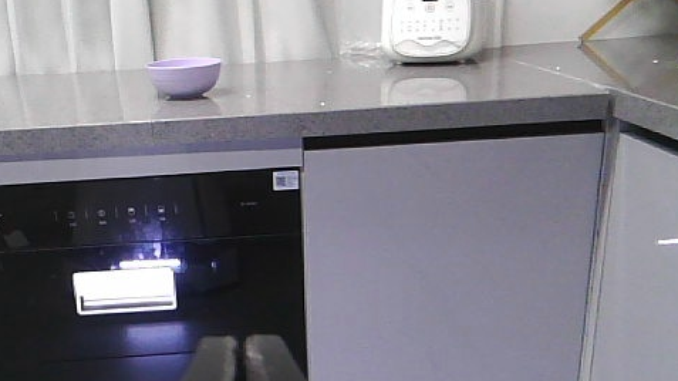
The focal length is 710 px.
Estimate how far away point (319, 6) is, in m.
1.619
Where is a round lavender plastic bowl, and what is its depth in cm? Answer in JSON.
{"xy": [184, 77], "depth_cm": 116.8}
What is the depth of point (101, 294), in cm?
115.7
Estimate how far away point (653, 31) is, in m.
1.617
